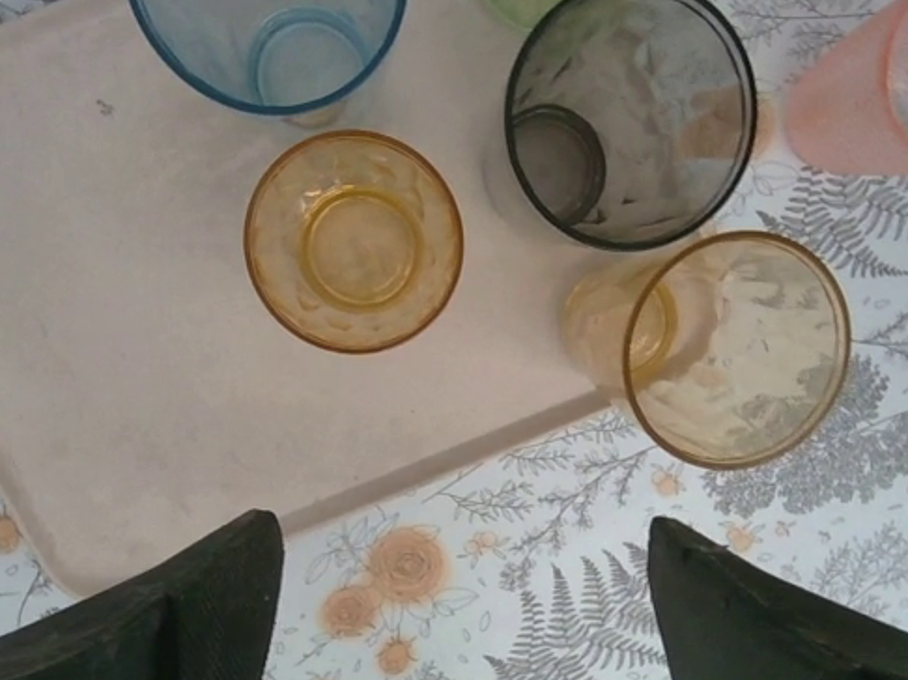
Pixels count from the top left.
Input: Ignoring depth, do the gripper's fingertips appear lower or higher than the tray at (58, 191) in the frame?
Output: The gripper's fingertips are lower in the frame.
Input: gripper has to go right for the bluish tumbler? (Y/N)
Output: N
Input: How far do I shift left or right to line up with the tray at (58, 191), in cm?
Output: 19.5 cm to the left, more or less.
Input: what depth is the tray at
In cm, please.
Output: Depth: 34.8 cm.
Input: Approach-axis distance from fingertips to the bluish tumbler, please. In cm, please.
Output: 27.6 cm forward.
